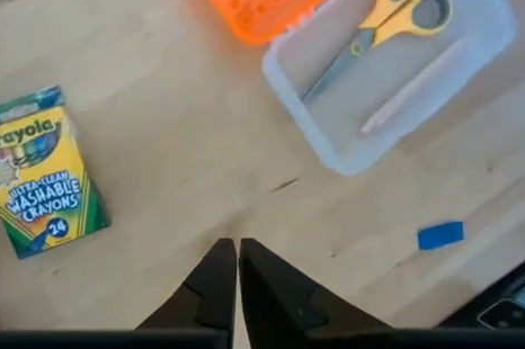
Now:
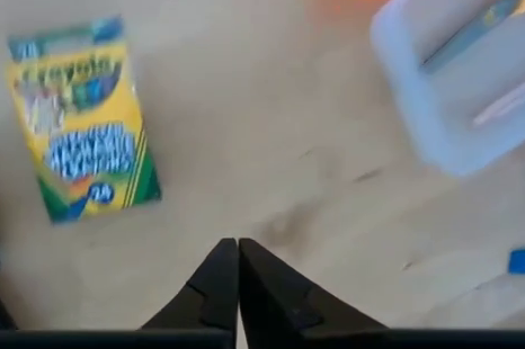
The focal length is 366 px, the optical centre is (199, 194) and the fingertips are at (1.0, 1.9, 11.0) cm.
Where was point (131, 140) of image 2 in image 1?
[76, 182]
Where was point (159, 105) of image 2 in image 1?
[99, 150]
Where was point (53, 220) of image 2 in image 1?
[19, 255]
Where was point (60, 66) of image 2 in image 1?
[11, 131]
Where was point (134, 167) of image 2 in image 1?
[82, 203]
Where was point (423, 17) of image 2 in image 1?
[301, 58]
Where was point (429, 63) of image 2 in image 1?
[313, 93]
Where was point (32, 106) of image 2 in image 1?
out of view
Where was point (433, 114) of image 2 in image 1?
[318, 132]
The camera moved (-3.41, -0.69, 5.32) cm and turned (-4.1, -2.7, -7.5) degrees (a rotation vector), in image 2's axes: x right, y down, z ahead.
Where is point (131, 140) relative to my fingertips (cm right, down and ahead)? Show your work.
Same point in image 1: (76, 182)
Lens distortion: small
Corrected for the turn = (76, 182) rotated by (4.1, 2.7, 7.5) degrees = (98, 141)
Disparity in x = 98 − 131 = -33 px
Pixels from centre = 98 − 199 = -101 px
Depth = (focal length × move right − pixels from centre × move ahead) ÷ disparity = (366 × (-3.41) − (-101) × 5.32) ÷ (-33) = (-1248.06 − (-537.32)) ÷ (-33) = -710.74 ÷ (-33) = 21.5 cm
Right of the camera = (x − centre x) × depth ÷ focal length = (131 − 199) × 21.5 ÷ 366 = -4.0 cm
Down from the camera = (y − centre y) × depth ÷ focal length = (140 − 194) × 21.5 ÷ 366 = -3.2 cm
Offset = (right, down, depth) − fingertips = (-4.0, -3.2, 21.5) − (1.0, 1.9, 11.0) = (-5.0, -5.1, 10.5) cm
Between the fingers? no
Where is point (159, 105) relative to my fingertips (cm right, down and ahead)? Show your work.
Same point in image 1: (99, 150)
Lens distortion: small
Corrected for the turn = (99, 150) rotated by (4.1, 2.7, 7.5) degrees = (124, 112)
Disparity in x = 124 − 159 = -35 px
Pixels from centre = 124 − 199 = -75 px
Depth = (focal length × move right − pixels from centre × move ahead) ÷ disparity = (366 × (-3.41) − (-75) × 5.32) ÷ (-35) = (-1248.06 − (-399)) ÷ (-35) = -849.06 ÷ (-35) = 24.3 cm
Right of the camera = (x − centre x) × depth ÷ focal length = (159 − 199) × 24.3 ÷ 366 = -2.7 cm
Down from the camera = (y − centre y) × depth ÷ focal length = (105 − 194) × 24.3 ÷ 366 = -5.9 cm
Offset = (right, down, depth) − fingertips = (-2.7, -5.9, 24.3) − (1.0, 1.9, 11.0) = (-3.7, -7.8, 13.3) cm
Between the fingers? no
